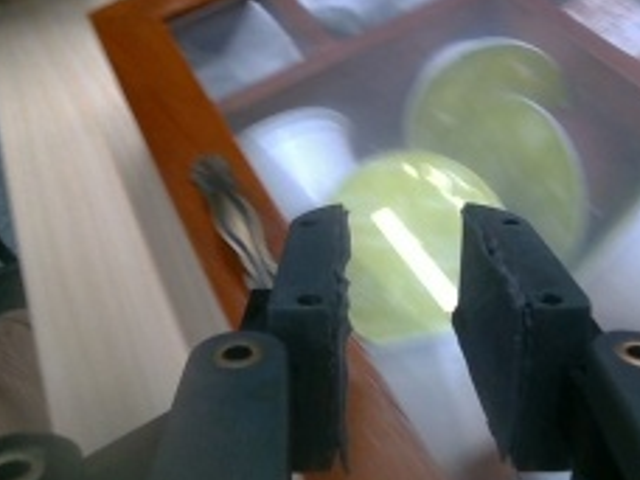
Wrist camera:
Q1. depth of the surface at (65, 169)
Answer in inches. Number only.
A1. 10.7

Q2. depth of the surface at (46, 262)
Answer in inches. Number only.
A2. 9.5

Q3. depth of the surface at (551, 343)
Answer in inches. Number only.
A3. 2.9

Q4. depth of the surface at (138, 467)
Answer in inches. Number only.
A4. 2.5

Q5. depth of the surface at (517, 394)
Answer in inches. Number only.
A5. 3.0

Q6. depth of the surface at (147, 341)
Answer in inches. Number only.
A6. 8.3

